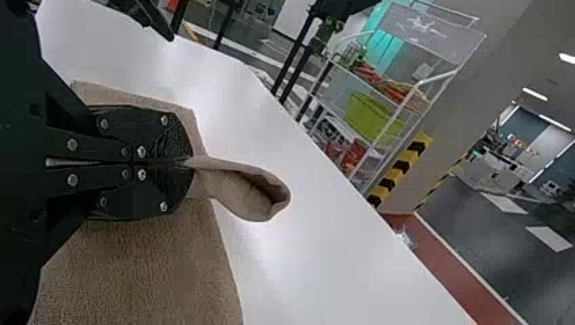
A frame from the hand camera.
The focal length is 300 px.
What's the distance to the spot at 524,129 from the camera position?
Approx. 825 centimeters
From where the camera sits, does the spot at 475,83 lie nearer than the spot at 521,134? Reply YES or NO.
YES
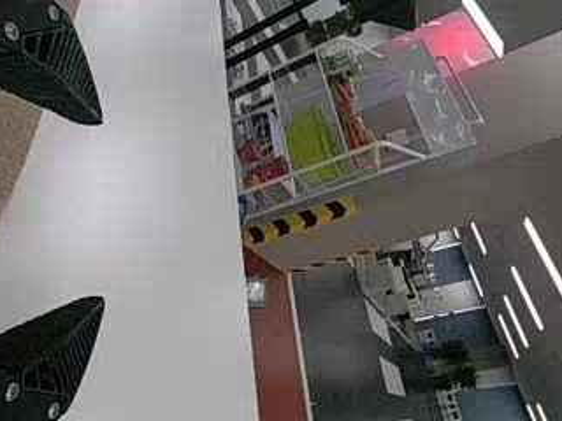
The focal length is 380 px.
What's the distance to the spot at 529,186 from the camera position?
Approx. 249 centimeters
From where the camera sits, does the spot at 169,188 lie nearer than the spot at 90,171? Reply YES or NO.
NO
